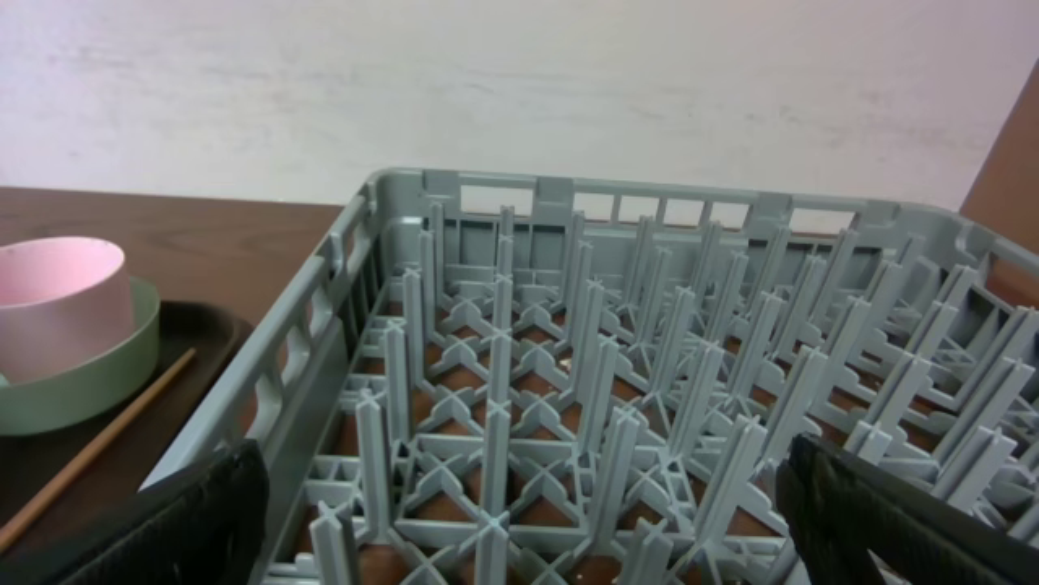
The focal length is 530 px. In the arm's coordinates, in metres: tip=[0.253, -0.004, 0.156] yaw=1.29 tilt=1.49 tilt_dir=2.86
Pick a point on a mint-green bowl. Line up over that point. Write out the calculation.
Mint-green bowl: at (52, 403)
Spot straight below the gripper: below the picture
Offset right in the picture ≈ -0.244 m
Offset up in the picture ≈ 0.145 m
Picture right, in the arm's axes = (cos(yaw), sin(yaw)) = (cos(1.29), sin(1.29)) = (0.277, 0.961)
Picture up, in the arm's axes = (-sin(yaw), cos(yaw)) = (-0.961, 0.277)
Move = offset right × picture right + offset up × picture up = -0.244 × (0.277, 0.961) + 0.145 × (-0.961, 0.277) = (-0.207, -0.194) m
Goal = tip + move = (0.253, -0.004) + (-0.207, -0.194) = (0.046, -0.198) m
Length of the move = √((-0.207)² + (-0.194)²) = 0.284 m
Lined up before the move (within 0.02 m)? 0.284 ≥ 0.02, so no
